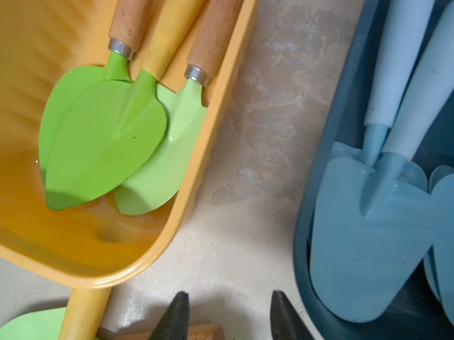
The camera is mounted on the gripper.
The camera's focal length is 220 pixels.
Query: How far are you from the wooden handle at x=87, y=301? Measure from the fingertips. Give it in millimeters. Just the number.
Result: 113
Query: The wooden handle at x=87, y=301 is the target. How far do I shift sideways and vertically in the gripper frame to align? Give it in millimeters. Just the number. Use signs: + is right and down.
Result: -96, 46
